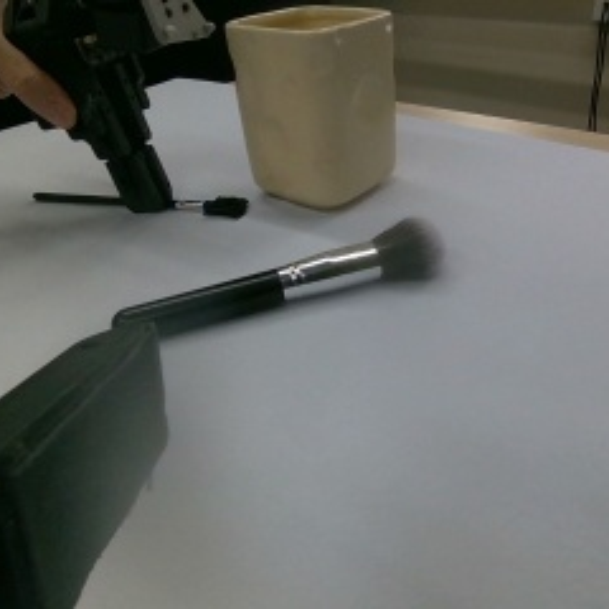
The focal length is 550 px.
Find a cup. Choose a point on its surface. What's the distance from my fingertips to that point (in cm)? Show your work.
Where the fingertips would meet: at (423, 335), depth ≈ 11.2 cm
Cup: at (310, 52), depth ≈ 29.7 cm
Forward = object depth - fingertip depth = 29.7 - 11.2 = 18.5 cm
Right of the fingertips ≈ -4.6 cm
Down from the fingertips ≈ -14.2 cm
Straight-line distance = sqrt(forward^2 + right^2 + down^2) = sqrt(18.5^2 + (-4.6)^2 + (-14.2)^2) = 23.8 cm
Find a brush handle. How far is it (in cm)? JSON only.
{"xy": [247, 295], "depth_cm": 26.4}
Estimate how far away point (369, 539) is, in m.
0.17
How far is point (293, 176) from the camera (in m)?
0.35
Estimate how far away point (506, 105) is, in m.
1.56
